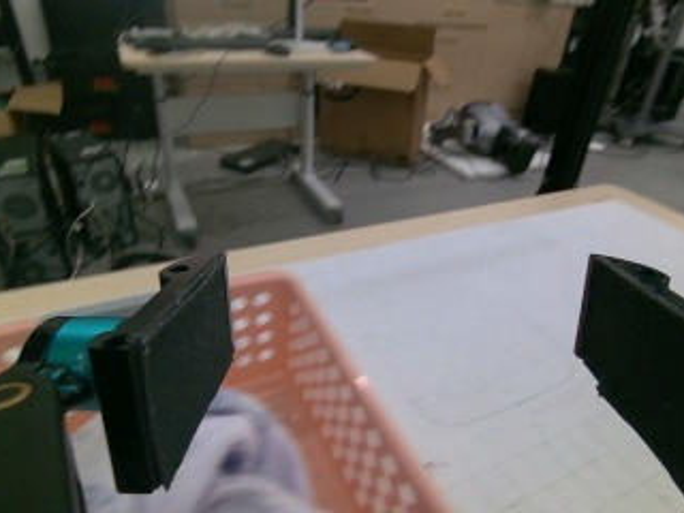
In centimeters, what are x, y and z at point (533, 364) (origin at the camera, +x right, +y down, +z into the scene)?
(15.2, 8.6, 36.2)

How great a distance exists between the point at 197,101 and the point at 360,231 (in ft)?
5.05

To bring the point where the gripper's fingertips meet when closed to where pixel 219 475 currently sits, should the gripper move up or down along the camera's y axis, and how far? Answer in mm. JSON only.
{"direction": "down", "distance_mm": 109}

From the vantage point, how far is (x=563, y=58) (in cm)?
313.9

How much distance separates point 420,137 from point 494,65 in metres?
0.94

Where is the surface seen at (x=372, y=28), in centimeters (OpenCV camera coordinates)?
(16.4, -119.3, 241.8)

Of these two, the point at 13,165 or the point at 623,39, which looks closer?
the point at 623,39

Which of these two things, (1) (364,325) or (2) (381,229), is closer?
(1) (364,325)

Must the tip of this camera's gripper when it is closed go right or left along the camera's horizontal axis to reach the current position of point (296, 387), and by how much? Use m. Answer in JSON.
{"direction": "left", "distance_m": 0.045}

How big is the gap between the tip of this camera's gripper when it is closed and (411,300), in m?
0.32

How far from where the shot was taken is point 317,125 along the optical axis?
99.10 inches

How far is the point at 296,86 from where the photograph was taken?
2096mm

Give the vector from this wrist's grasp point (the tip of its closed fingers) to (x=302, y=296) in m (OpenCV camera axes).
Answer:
(-0.038, 0.017, 0.178)

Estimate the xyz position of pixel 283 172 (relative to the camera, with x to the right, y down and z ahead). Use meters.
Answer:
(-0.287, -0.416, 2.302)

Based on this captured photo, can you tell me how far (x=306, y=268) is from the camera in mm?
464

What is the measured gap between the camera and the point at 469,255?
1.638ft

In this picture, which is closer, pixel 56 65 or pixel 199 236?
pixel 199 236

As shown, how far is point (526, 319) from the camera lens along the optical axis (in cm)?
41.1

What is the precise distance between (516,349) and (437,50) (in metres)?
2.71

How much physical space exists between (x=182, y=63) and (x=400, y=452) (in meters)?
1.41

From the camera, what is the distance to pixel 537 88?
114.64 inches

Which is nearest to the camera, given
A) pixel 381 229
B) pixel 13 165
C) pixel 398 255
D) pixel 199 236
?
pixel 398 255

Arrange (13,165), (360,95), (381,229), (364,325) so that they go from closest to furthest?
(364,325) → (381,229) → (13,165) → (360,95)

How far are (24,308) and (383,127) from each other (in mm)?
2154

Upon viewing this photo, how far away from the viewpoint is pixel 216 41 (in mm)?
1543

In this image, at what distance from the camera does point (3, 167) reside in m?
1.32

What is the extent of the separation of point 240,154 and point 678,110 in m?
3.35
